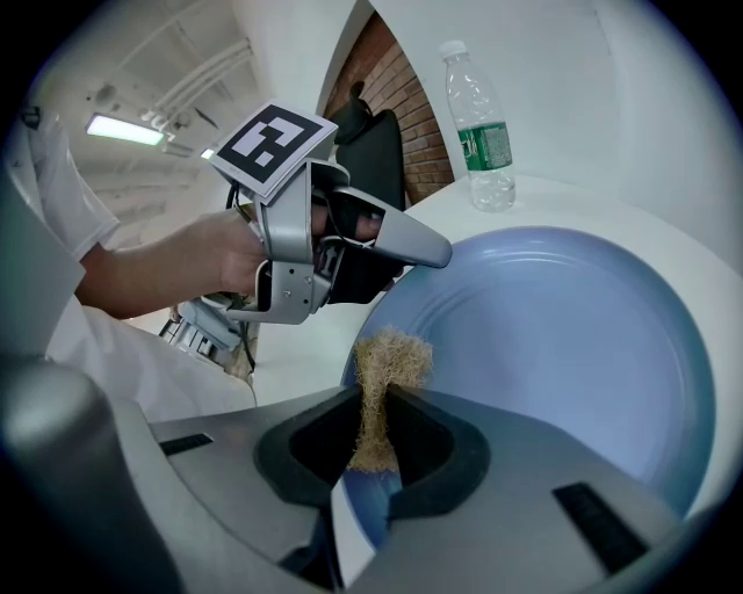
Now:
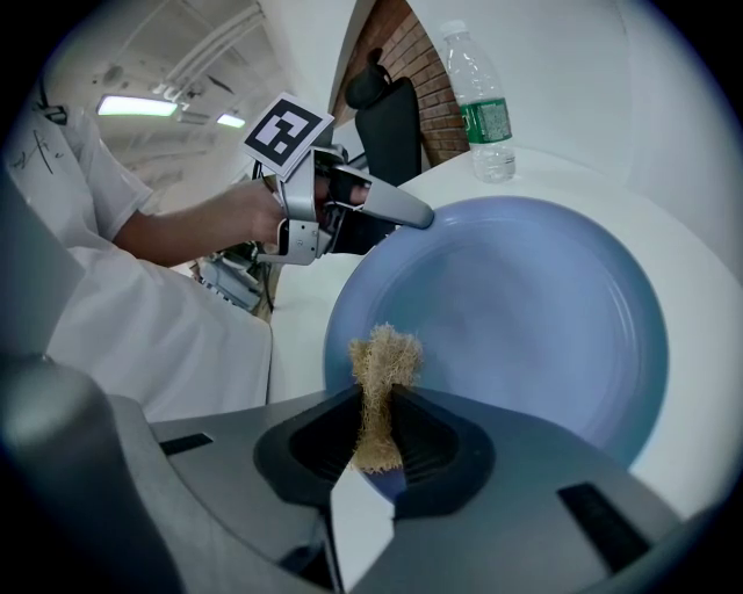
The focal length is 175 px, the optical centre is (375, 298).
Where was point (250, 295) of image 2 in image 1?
[229, 335]
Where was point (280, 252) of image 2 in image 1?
[259, 307]
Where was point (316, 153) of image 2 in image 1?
[313, 168]
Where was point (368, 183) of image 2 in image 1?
[379, 213]
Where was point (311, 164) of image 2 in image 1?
[307, 182]
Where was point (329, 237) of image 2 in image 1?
[327, 284]
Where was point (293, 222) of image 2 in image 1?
[277, 264]
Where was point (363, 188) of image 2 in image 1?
[372, 219]
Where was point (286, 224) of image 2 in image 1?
[267, 268]
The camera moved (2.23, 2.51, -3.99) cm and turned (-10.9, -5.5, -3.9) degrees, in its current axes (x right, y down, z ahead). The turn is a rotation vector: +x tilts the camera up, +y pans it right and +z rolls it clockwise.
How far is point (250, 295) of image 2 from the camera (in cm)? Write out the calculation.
Match in image 1: (229, 335)
Lens distortion: too large to triangulate
Depth ≈ 237.6 cm
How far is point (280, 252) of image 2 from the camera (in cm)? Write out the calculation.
Match in image 1: (259, 307)
Lens distortion: too large to triangulate
Depth ≈ 16.0 cm
